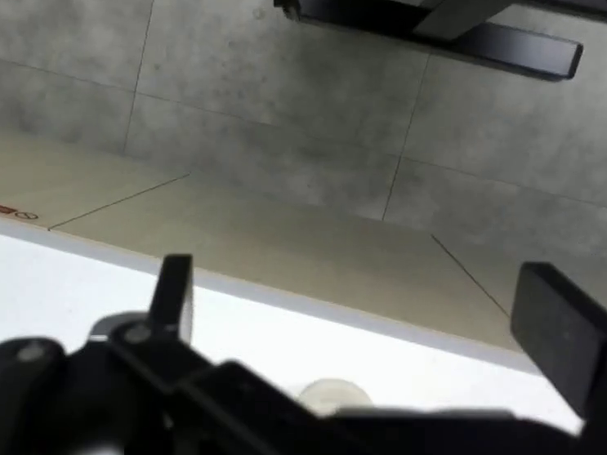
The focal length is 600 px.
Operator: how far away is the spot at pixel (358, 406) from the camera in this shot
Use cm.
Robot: About 45.6 cm.
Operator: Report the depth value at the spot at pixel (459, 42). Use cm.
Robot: 125.1 cm.
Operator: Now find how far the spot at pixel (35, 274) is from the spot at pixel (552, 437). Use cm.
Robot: Roughly 45.3 cm in a straight line.
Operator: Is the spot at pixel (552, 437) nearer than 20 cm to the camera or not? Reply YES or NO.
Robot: YES
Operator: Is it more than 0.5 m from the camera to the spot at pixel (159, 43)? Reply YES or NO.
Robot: YES
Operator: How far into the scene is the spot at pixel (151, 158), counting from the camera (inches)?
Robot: I'd estimate 52.6 in.
